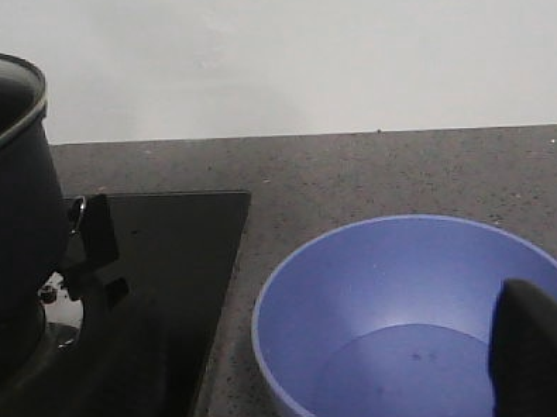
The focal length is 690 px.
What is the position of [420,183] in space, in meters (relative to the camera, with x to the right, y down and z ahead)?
(0.111, -0.019, 0.532)

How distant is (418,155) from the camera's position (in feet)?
1.86

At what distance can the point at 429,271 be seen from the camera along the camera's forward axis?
38.5 centimetres

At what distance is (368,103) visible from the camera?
60.5 cm

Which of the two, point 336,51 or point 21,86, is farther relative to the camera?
point 336,51

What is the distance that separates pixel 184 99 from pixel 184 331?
0.26m

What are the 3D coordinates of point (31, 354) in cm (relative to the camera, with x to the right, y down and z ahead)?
(-13.3, 7.8, 39.8)

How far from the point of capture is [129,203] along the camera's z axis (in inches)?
21.31

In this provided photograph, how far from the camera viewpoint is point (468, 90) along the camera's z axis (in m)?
0.59

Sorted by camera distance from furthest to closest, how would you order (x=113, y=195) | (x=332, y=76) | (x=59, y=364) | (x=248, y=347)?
(x=332, y=76) → (x=113, y=195) → (x=248, y=347) → (x=59, y=364)

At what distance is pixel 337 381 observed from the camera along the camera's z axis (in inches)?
14.28

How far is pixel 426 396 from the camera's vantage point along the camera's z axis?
34.9 cm

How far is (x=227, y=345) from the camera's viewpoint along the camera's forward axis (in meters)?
0.41

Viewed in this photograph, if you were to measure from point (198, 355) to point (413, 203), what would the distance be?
0.20m

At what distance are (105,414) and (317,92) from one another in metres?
0.53

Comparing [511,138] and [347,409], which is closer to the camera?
[347,409]

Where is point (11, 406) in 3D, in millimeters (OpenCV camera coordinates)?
(-30, 22, 83)

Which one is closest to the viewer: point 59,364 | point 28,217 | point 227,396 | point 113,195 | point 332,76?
point 59,364

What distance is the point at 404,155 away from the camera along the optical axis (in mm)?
569

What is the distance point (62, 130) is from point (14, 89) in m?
0.29

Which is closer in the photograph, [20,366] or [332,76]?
[20,366]

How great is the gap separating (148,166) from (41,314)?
20.9 cm

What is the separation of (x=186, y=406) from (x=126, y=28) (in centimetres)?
33.9
